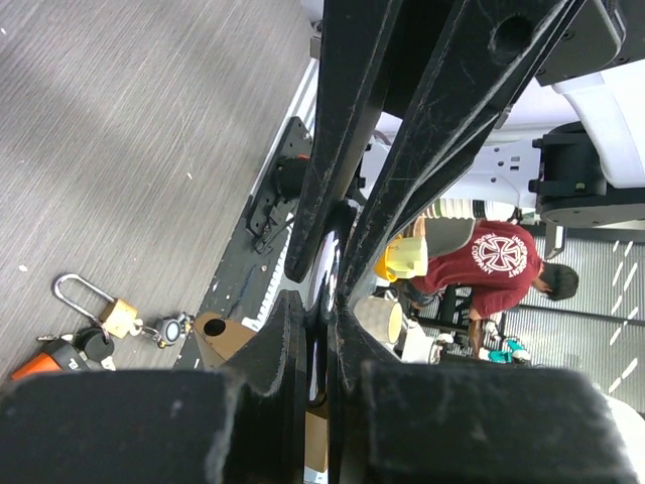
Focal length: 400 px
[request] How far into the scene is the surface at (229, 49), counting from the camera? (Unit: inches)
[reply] Roughly 18.9 in from the viewpoint.
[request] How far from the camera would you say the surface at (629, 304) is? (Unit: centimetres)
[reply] Estimated at 345.6 cm.
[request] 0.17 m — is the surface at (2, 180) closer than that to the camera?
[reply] no
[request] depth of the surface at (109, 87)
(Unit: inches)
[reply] Roughly 13.9 in from the viewpoint.
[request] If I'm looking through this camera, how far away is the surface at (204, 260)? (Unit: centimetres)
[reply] I'd say 47.0 cm.
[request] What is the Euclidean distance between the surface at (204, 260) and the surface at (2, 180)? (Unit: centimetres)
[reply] Somewhere around 21.5 cm.
